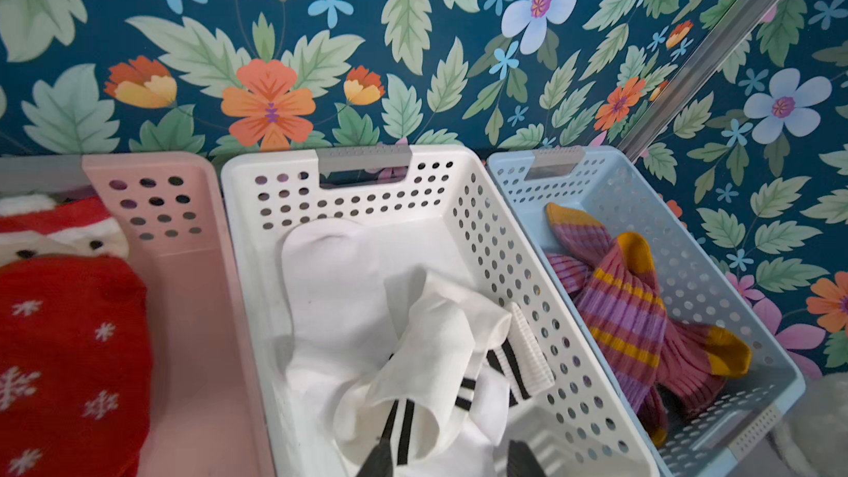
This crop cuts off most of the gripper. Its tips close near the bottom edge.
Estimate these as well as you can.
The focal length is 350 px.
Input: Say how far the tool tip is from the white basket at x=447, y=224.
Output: It measures 295 millimeters.
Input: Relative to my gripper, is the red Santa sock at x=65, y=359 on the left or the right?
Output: That's left.
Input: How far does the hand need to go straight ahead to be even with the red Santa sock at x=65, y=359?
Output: Around 96 millimeters to go.
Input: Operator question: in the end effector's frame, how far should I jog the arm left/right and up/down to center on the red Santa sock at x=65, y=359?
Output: It's 231 millimeters to the left and 51 millimeters down in the gripper's frame.
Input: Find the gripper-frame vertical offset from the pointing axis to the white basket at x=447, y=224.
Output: The gripper's vertical error to the white basket at x=447, y=224, expressed in its own frame, is 46 millimeters down.
